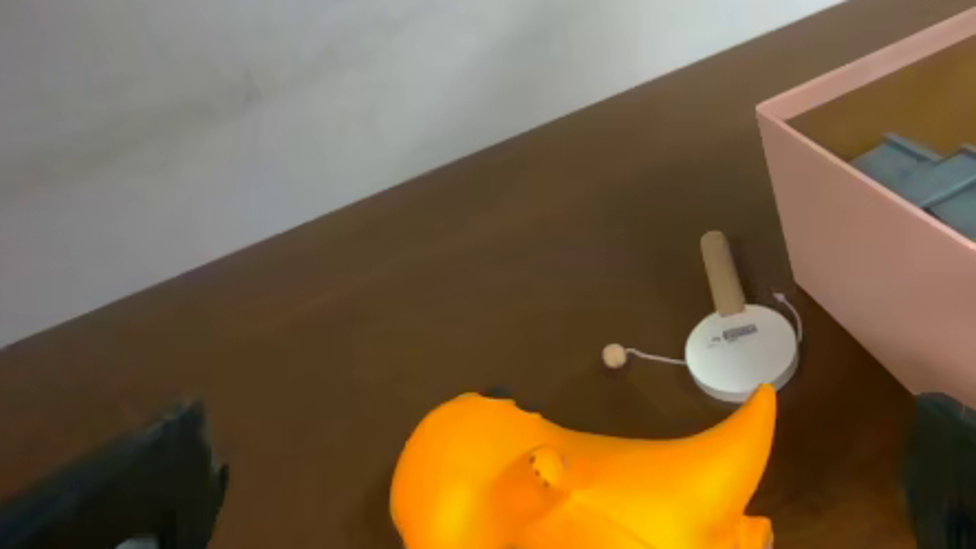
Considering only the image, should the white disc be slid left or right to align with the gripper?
Left

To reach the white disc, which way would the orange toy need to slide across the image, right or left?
Right

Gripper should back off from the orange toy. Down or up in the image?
Up

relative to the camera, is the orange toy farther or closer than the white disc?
Closer

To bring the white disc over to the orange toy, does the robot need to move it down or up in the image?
Down

